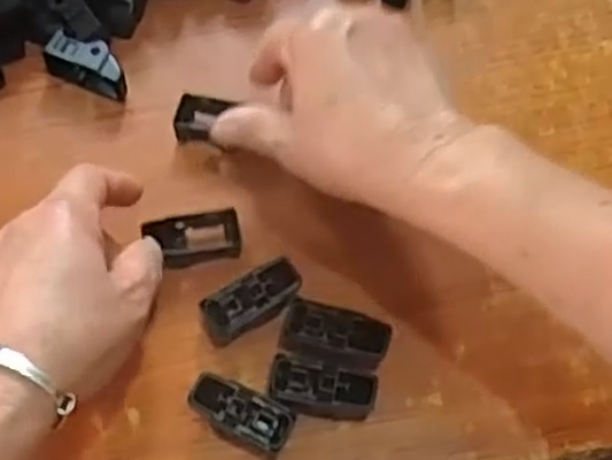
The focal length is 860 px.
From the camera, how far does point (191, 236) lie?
0.45 m

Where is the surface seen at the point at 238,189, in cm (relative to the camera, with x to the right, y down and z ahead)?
(-3.8, -2.2, 46.9)

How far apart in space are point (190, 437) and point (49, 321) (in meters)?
0.12

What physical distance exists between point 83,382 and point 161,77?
23.1 centimetres

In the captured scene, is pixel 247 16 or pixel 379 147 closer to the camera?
pixel 379 147

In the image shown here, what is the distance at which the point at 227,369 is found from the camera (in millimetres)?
422

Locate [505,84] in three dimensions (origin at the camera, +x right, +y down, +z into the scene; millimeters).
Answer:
(109, -80, 501)

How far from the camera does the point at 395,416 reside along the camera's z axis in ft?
1.36

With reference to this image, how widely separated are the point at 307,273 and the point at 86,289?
14.2cm

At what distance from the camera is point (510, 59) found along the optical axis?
51.0 centimetres

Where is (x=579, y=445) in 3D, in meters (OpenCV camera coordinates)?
(0.127, 0.102, 0.415)

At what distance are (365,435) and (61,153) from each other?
22.5 centimetres

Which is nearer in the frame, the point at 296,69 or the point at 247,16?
the point at 296,69

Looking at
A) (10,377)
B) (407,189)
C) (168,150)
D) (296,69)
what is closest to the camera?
(10,377)

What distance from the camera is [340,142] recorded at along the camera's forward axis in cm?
37.3

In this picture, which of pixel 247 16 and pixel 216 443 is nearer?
pixel 216 443

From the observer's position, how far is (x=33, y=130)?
18.72 inches

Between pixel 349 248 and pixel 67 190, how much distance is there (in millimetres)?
156

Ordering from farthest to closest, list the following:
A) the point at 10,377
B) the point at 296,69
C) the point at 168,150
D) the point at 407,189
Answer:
the point at 168,150 > the point at 296,69 > the point at 407,189 > the point at 10,377

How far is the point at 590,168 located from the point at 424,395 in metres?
0.16

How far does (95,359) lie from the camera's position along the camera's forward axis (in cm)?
32.4

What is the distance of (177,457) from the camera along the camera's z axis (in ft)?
1.31

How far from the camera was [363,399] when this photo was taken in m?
0.40
